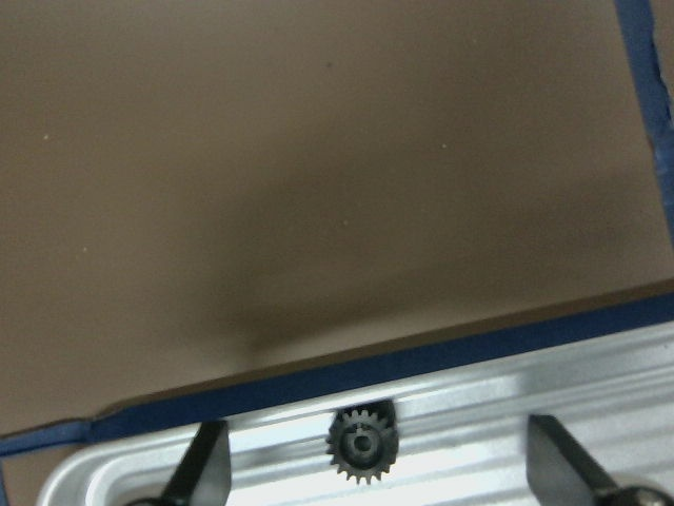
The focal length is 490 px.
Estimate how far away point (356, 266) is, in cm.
15.8
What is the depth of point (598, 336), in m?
0.150
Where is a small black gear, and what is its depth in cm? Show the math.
Pixel: (363, 438)
Opposite edges: (362, 409), (362, 478)
Size in pixels = 478 - 409 = 69 px
Actual size ~ 2.0 cm
Depth = focal length * actual size / size in pixels = 490 * 2.0 / 69 = 14.2 cm
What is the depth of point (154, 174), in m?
0.165
